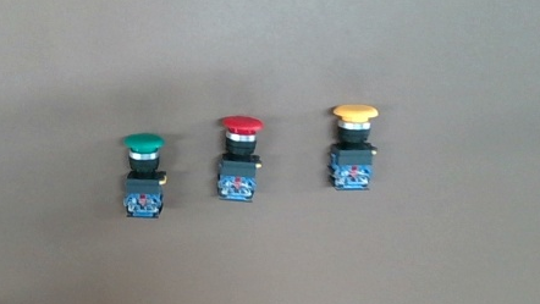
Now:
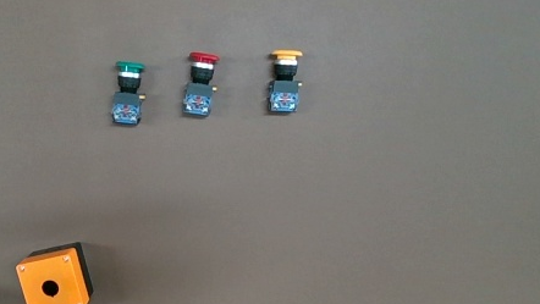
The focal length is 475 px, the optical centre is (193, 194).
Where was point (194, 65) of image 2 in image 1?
[230, 137]
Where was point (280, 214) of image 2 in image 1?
[346, 303]
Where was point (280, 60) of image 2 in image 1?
[346, 123]
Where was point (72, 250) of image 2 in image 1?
out of view
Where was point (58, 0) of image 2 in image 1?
[38, 58]
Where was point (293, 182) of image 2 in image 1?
[363, 266]
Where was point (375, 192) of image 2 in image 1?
[469, 270]
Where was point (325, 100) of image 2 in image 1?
[406, 163]
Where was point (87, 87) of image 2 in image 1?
[89, 167]
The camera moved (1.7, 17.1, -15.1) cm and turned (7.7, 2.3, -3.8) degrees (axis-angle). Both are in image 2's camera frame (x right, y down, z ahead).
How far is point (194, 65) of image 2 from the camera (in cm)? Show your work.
Same point in image 1: (230, 137)
Lens distortion: small
Corrected for the turn = (230, 137) rotated by (-7.7, -2.3, 3.8) degrees = (212, 203)
Shift in y = 203 − 65 = 138 px
Pixels from centre = 203 − 194 = 9 px
Depth = (focal length × move down − pixels from centre × move ahead) / shift = (475 × 17.1 − 9 × (-15.1)) / 138 = (8122.5 − (-135.9)) / 138 = 8258.4 / 138 = 59.8 cm
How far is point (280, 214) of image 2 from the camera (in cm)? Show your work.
Same point in image 1: (346, 303)
Lens distortion: small
Corrected for the turn = (346, 303) rotated by (-7.7, -2.3, 3.8) degrees = (321, 381)
Shift in y = 381 − 214 = 167 px
Pixels from centre = 381 − 194 = 187 px
Depth = (focal length × move down − pixels from centre × move ahead) / shift = (475 × 17.1 − 187 × (-15.1)) / 167 = (8122.5 − (-2823.7)) / 167 = 10946.2 / 167 = 65.5 cm
